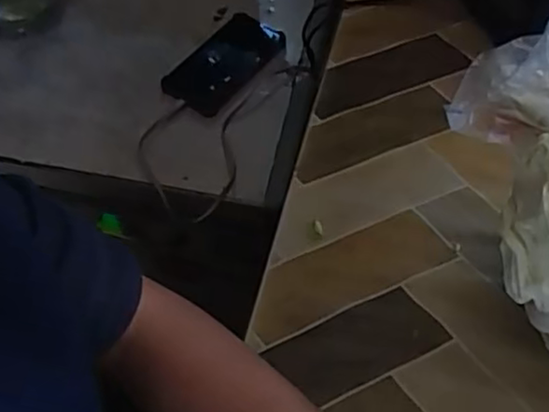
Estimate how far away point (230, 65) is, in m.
0.823
